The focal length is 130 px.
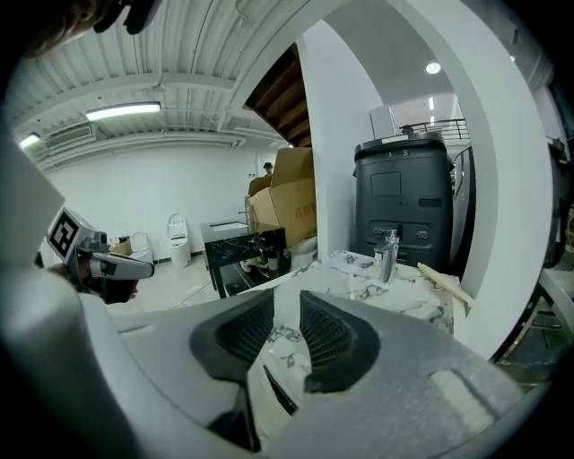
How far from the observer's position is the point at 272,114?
1.84 m

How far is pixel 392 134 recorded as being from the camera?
1.16 m

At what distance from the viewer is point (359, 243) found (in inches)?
30.27

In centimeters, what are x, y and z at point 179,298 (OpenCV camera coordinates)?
(-128.9, 86.9, 126.8)

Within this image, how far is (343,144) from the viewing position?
0.91 m

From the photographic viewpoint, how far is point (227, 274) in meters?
1.23

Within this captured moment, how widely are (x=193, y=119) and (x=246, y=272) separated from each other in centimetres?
306.3

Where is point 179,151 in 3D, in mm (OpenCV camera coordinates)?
(-2354, -1657, 2296)

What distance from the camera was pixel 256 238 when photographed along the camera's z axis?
77.6 cm

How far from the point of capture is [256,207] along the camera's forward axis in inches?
46.23

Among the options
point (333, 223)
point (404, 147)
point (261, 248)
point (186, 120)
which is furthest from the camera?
point (186, 120)

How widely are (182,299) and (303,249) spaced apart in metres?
1.54

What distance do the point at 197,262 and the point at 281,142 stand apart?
335.1 centimetres

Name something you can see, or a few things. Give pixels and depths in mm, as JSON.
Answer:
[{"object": "toilet", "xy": [177, 236], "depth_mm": 2301}]

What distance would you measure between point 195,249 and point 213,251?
260.5 cm

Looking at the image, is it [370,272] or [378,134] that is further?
[378,134]

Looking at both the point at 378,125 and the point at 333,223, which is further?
the point at 378,125

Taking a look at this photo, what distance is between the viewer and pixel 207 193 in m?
2.71
